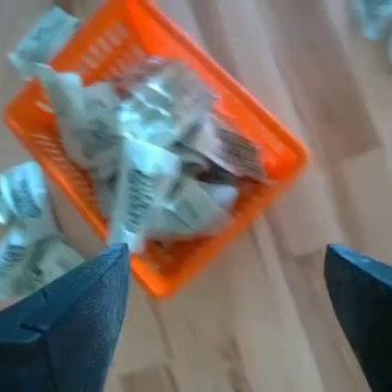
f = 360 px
Find the gripper-frame vertical offset from the pointing axis to the tray at column 275, row 142. Use centimetres.
Up: 1.5 cm.
In which direction and by how much should the end effector translate sideways to align with the tray at column 275, row 142?
(A) left: 3.2 cm
(B) right: 3.2 cm
B
How far forward until the jaws are level with the tray at column 275, row 142?
(A) 3.0 cm
(B) 4.5 cm
(C) 10.1 cm
(D) 6.8 cm
C
